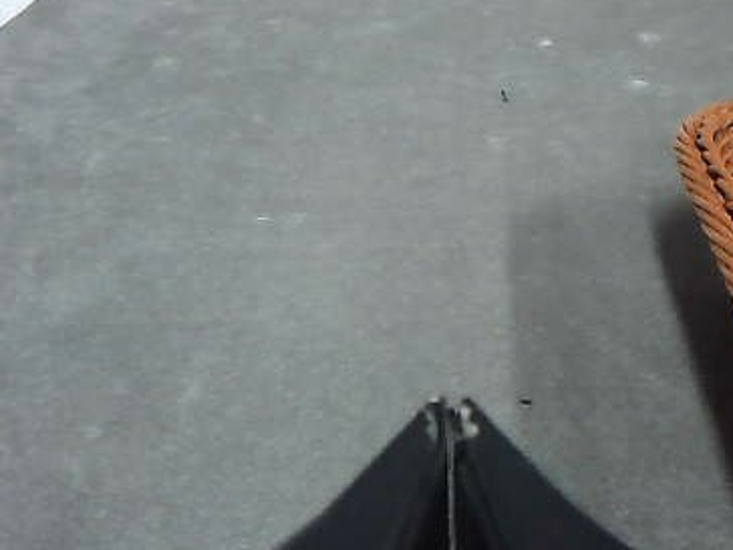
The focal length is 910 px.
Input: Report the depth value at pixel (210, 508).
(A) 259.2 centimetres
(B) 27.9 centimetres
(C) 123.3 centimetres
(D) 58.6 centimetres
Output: (B)
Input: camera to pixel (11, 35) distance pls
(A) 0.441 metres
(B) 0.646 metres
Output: (B)
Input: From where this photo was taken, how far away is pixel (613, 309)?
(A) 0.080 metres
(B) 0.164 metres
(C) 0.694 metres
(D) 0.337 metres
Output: (D)
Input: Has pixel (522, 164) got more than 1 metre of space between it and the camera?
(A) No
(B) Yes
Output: (A)
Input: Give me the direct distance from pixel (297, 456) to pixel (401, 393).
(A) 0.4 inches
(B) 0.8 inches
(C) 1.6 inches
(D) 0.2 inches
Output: (C)
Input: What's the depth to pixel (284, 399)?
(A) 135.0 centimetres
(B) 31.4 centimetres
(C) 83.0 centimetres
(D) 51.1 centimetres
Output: (B)
